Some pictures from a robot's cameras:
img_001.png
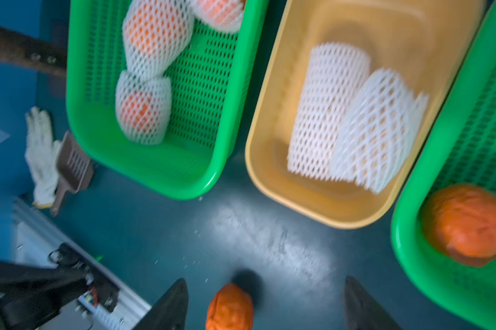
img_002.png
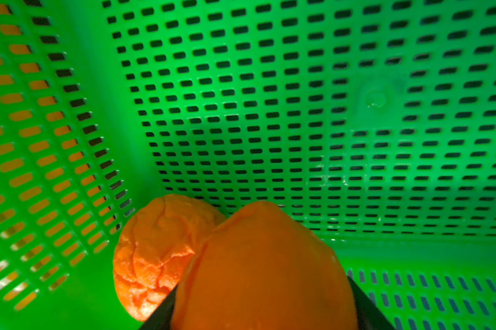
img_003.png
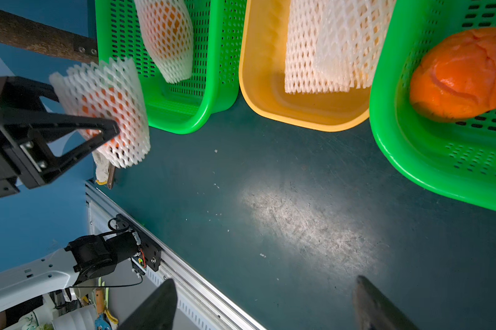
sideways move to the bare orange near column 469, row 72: 14.8 centimetres right
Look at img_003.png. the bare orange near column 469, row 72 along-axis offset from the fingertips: 10.2 centimetres
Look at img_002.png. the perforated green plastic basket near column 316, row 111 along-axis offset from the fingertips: 6.6 centimetres
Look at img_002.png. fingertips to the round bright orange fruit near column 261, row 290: 3.4 centimetres
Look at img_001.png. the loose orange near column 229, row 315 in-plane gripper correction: 4.5 centimetres left / 21.1 centimetres down
